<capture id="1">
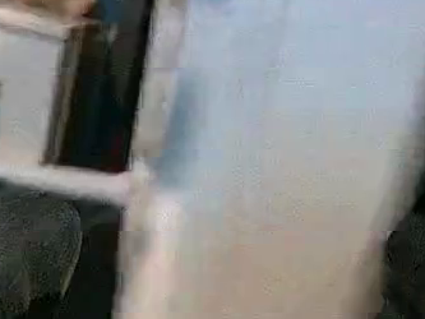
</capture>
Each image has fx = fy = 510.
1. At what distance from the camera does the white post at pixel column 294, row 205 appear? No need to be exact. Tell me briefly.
9 cm.
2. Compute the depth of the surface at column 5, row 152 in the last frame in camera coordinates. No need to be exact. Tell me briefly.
I'd estimate 61 cm.
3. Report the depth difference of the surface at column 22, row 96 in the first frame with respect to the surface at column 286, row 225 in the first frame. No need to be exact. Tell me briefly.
51 cm behind.
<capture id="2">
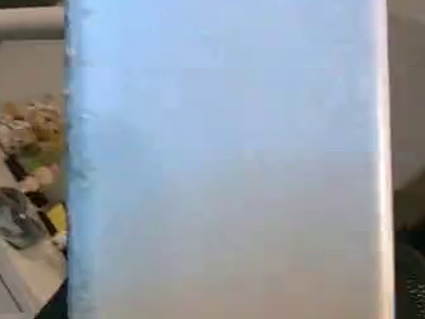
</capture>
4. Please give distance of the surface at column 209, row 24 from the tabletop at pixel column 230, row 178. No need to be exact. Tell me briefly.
I'd say 2 cm.
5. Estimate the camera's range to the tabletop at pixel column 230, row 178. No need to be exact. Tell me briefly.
Close to 7 cm.
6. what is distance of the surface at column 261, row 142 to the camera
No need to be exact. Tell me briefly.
Estimated at 7 cm.
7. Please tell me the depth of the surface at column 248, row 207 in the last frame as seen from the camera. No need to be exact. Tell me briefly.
The depth is 7 cm.
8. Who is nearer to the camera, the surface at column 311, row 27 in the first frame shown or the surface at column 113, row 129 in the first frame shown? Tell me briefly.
The surface at column 311, row 27 in the first frame shown, it seems.
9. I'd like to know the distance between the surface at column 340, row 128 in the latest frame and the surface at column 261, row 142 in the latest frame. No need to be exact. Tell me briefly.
roughly 1 cm
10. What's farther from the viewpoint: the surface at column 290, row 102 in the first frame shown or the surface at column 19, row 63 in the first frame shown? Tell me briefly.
The surface at column 19, row 63 in the first frame shown, it's more distant.
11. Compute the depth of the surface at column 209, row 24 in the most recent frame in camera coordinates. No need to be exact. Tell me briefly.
Around 7 cm.
